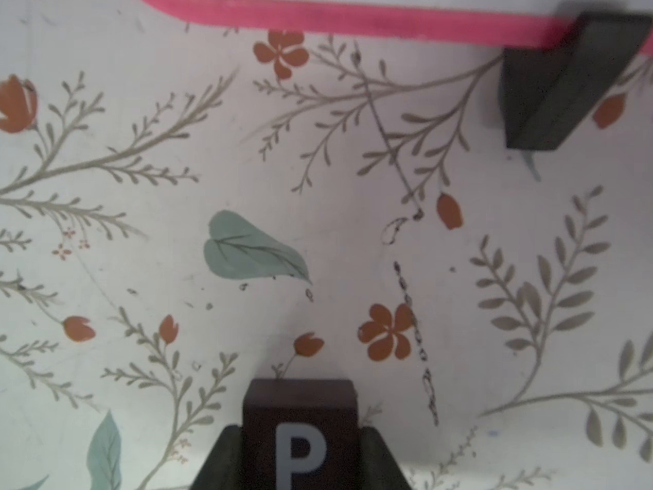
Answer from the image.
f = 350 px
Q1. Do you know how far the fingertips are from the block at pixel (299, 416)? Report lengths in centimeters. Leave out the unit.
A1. 1.4

